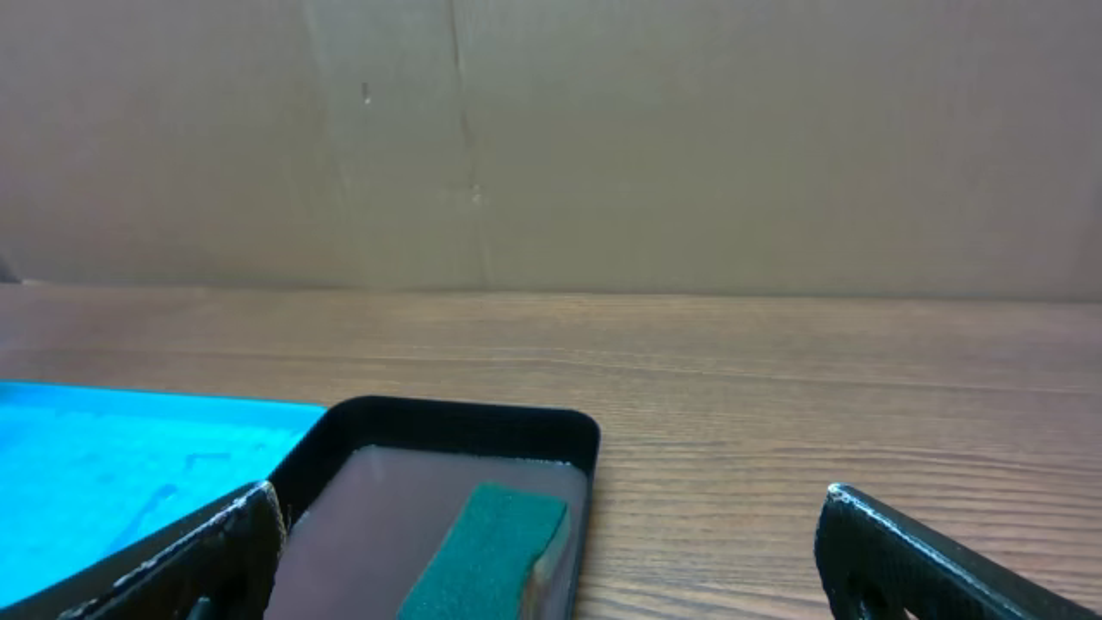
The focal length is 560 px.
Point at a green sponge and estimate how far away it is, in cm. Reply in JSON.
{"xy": [491, 567], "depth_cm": 27.0}
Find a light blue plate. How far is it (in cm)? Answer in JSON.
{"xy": [121, 457], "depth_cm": 40.6}
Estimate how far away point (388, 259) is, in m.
0.664
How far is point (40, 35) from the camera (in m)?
0.612
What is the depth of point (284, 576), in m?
0.304
